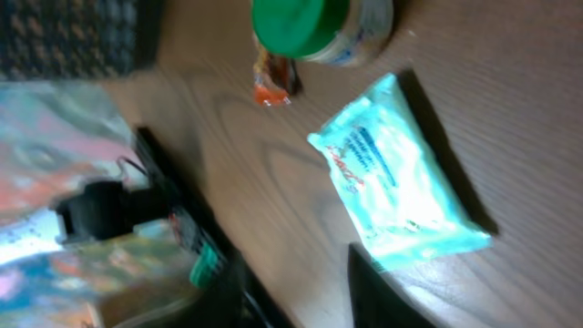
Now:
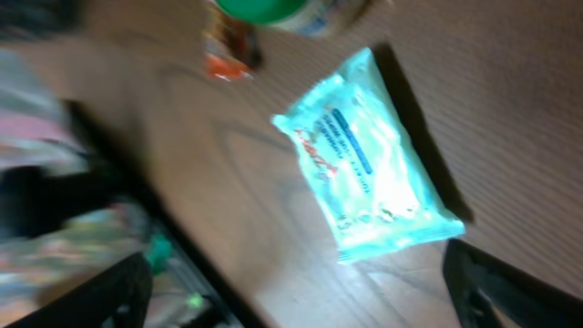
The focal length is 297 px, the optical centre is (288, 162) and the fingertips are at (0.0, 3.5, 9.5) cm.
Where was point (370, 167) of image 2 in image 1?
[394, 180]
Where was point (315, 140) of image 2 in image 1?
[344, 155]
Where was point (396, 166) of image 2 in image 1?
[420, 179]
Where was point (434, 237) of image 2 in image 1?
[460, 249]
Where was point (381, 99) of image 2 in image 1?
[404, 118]
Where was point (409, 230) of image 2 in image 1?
[435, 241]
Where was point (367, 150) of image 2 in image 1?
[391, 164]
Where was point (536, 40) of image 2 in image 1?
[548, 61]
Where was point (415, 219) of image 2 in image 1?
[440, 230]
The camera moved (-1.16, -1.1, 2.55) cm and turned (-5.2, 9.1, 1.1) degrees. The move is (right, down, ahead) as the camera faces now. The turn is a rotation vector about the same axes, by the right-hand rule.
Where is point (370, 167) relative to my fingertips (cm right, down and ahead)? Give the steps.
Same point in image 1: (394, 180)
Lens distortion: small
Without the rotation = (394, 180) rotated by (5.2, -9.1, -1.1) degrees = (343, 151)
Shift in x = 343 - 370 = -27 px
Pixels from centre = 343 - 288 = 55 px
Depth = (focal length × move right - pixels from centre × move ahead) / shift = (297 × (-1.16) - 55 × 2.55) / (-27) = (-344.52 - 140.25) / (-27) = -484.77 / (-27) = 18.0 cm
Right of the camera = (x - centre x) × depth / focal length = (370 - 288) × 18.0 / 297 = 5.0 cm
Down from the camera = (y - centre y) × depth / focal length = (167 - 162) × 18.0 / 297 = 0.3 cm
From the fingertips = (right, down, depth) - fingertips = (5.0, 0.3, 18.0) - (0.0, 3.5, 9.5) = (5.0, -3.2, 8.5) cm
Between the fingers? no
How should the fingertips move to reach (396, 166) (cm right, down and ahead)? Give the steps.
Same point in image 1: (420, 179)
Lens distortion: small
Without the rotation = (420, 179) rotated by (5.2, -9.1, -1.1) degrees = (367, 150)
Shift in x = 367 - 396 = -29 px
Pixels from centre = 367 - 288 = 79 px
Depth = (focal length × move right - pixels from centre × move ahead) / shift = (297 × (-1.16) - 79 × 2.55) / (-29) = (-344.52 - 201.45) / (-29) = -545.97 / (-29) = 18.8 cm
Right of the camera = (x - centre x) × depth / focal length = (396 - 288) × 18.8 / 297 = 6.8 cm
Down from the camera = (y - centre y) × depth / focal length = (166 - 162) × 18.8 / 297 = 0.3 cm
From the fingertips = (right, down, depth) - fingertips = (6.8, 0.3, 18.8) - (0.0, 3.5, 9.5) = (6.8, -3.2, 9.3) cm
Between the fingers? no
